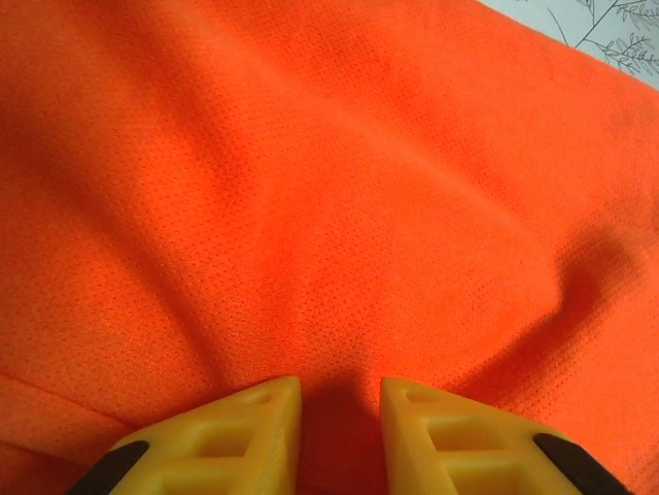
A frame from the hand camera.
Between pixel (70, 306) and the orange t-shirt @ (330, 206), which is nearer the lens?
Pixel (70, 306).
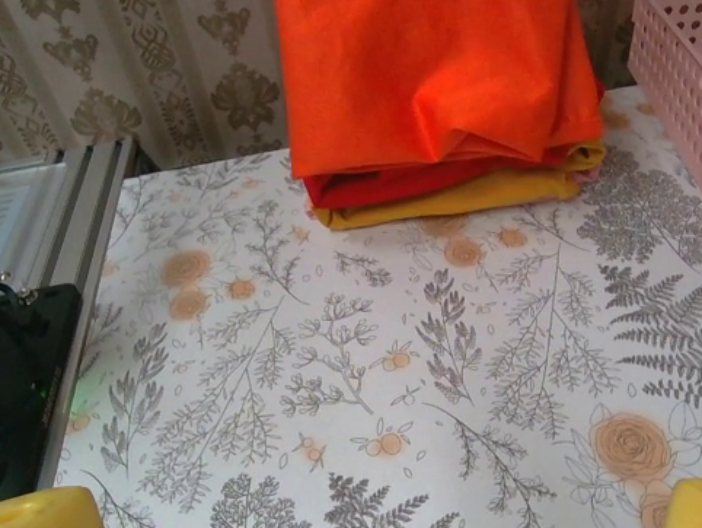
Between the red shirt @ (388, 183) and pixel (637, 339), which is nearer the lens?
Pixel (637, 339).
